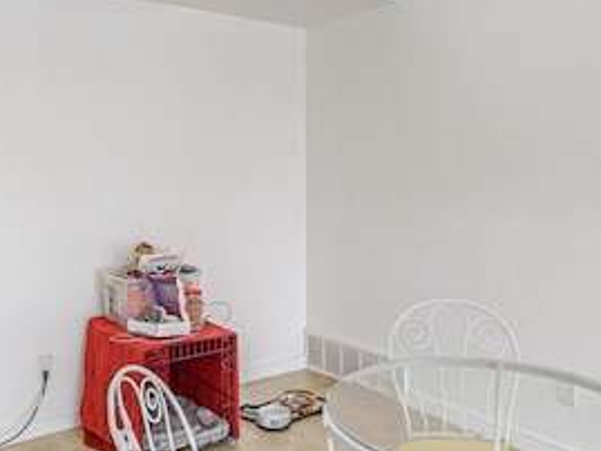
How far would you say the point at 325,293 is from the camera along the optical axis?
151 inches

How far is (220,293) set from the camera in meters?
3.53

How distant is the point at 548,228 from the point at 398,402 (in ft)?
3.92

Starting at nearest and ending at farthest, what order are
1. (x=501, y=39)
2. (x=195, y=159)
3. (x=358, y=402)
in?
(x=358, y=402) < (x=501, y=39) < (x=195, y=159)

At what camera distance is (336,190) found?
3.69 meters

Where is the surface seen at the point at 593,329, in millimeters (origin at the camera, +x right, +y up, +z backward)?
(1191, -411, -2605)

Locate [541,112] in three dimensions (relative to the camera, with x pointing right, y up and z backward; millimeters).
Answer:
(1050, 506, -2678)

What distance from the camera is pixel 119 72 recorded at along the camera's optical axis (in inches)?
120

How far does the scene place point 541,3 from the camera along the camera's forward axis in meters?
2.63

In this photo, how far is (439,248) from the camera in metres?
3.15

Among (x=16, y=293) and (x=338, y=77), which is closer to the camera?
(x=16, y=293)

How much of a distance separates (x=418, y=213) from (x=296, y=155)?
970mm

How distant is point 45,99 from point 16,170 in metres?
0.37

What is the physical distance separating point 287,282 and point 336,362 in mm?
561

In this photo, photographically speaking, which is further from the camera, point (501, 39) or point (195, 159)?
point (195, 159)

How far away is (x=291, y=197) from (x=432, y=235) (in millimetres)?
1015

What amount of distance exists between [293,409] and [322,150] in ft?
4.97

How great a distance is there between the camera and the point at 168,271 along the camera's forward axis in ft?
9.45

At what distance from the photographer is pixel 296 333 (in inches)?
154

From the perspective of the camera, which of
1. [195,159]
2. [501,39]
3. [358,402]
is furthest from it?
[195,159]

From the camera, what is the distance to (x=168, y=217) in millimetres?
3289

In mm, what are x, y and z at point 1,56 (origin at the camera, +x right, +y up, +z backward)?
(-1388, 784, -2666)

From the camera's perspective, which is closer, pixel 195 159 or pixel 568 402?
pixel 568 402
